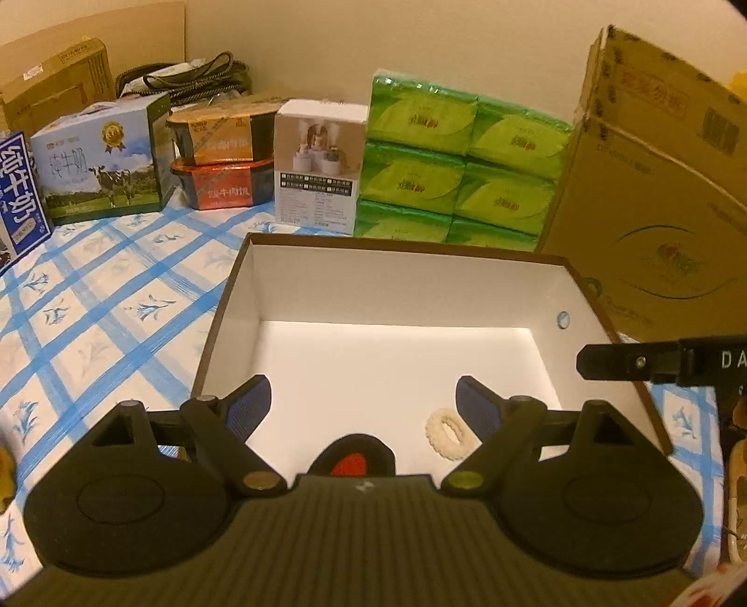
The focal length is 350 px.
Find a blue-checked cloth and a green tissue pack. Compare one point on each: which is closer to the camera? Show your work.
Blue-checked cloth: at (107, 313), depth ≈ 35.8 cm
Green tissue pack: at (421, 179), depth ≈ 43.0 cm
Compare the depths: 35.8 < 43.0
Answer: blue-checked cloth
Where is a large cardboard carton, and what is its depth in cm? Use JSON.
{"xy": [649, 211], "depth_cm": 32.2}
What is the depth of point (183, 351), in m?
0.337
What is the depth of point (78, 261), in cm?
42.2
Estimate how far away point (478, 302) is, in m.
0.377
